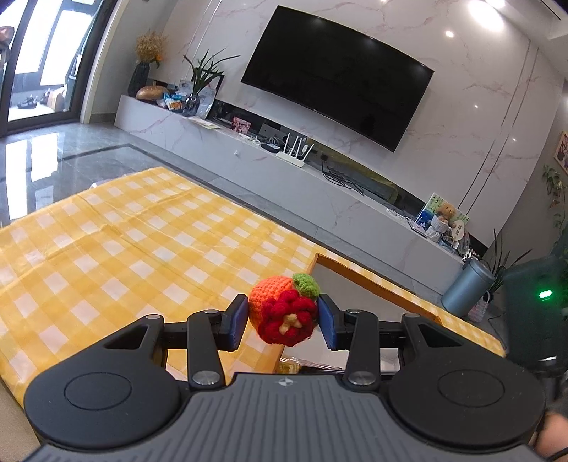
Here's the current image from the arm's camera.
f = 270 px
The nearer to the camera, of point (269,295) and the wall TV @ (337,74), is point (269,295).
Relative to the camera, the yellow checked tablecloth @ (124,248) sits at a depth of 0.36 meters.
The vector from the wall TV @ (337,74) to the grey bin @ (468,291) has a length of 1.76 meters.
The distance from the camera to the grey bin @ (468,291) is 1.51 meters.
The marble TV bench @ (284,170) is at a depth of 1.76 meters.
Measured point to point, the marble TV bench @ (284,170) and the yellow checked tablecloth @ (124,248) are 1.50 meters apart.
The distance between the lens and point (324,237) is 1.75 meters.
The camera is separated from point (410,223) by 1.79 meters.
